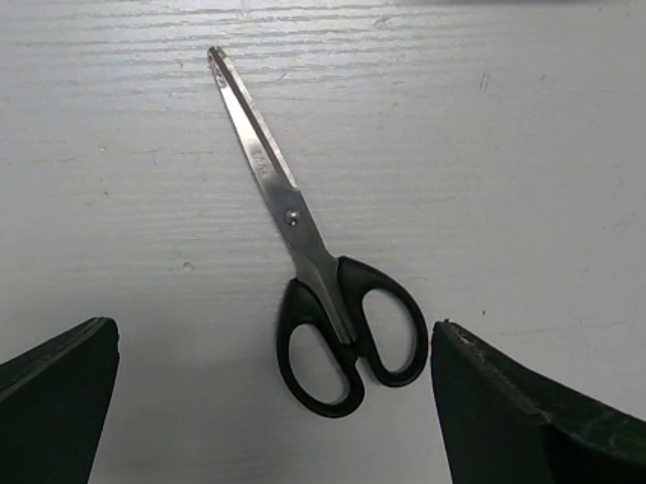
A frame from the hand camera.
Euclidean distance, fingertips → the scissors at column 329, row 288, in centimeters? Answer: 10.0 centimeters, roughly.
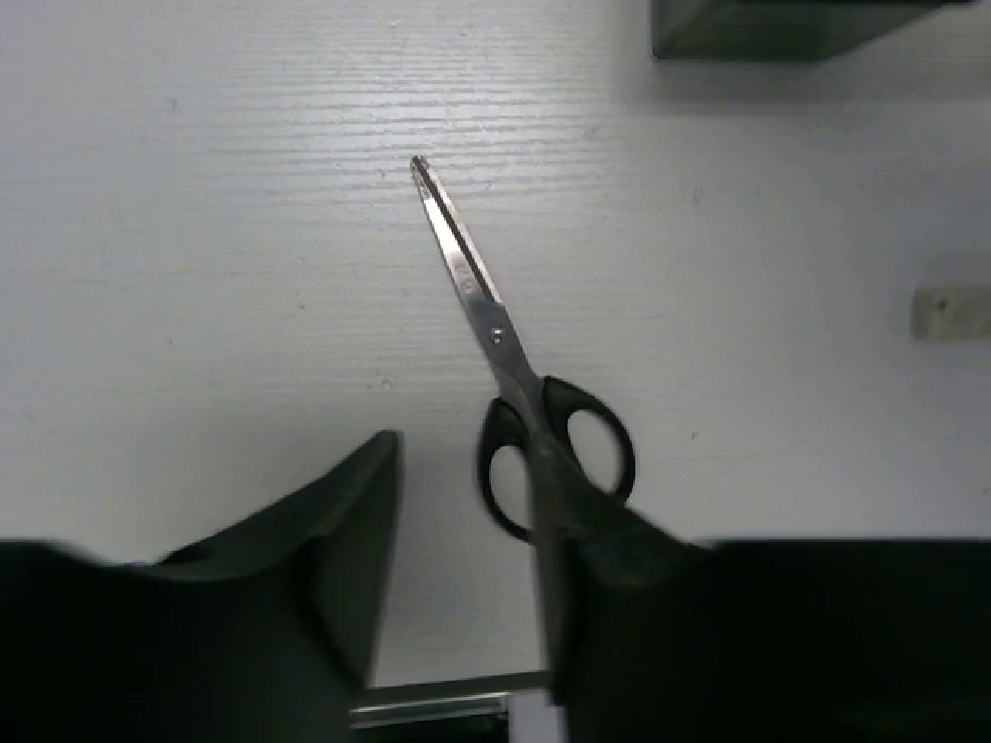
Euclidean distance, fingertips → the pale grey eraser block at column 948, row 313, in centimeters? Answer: 22.8 centimeters, roughly.
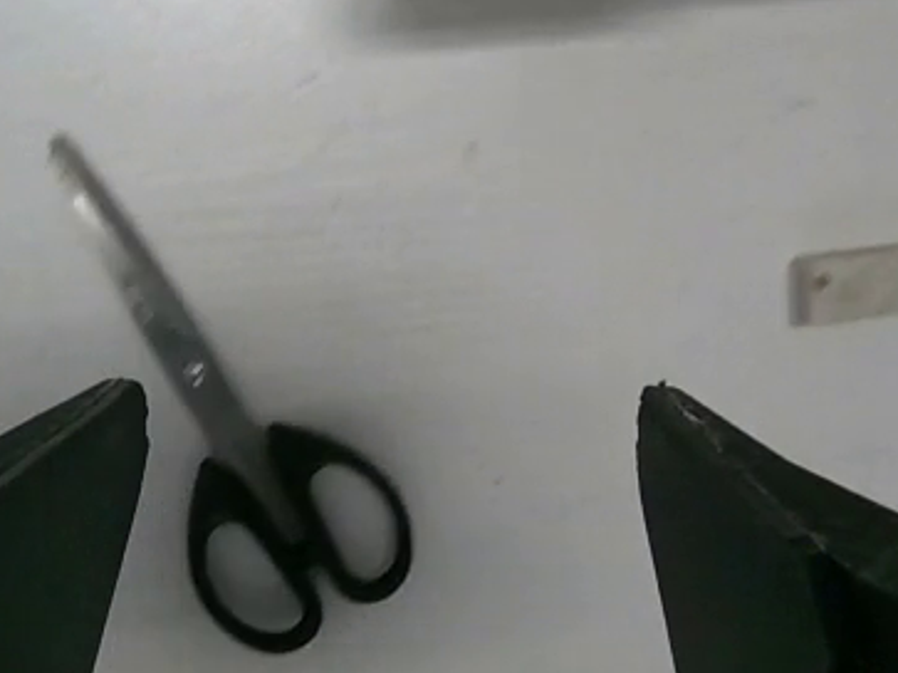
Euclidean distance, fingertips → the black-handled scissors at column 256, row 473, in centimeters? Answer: 13.8 centimeters, roughly.
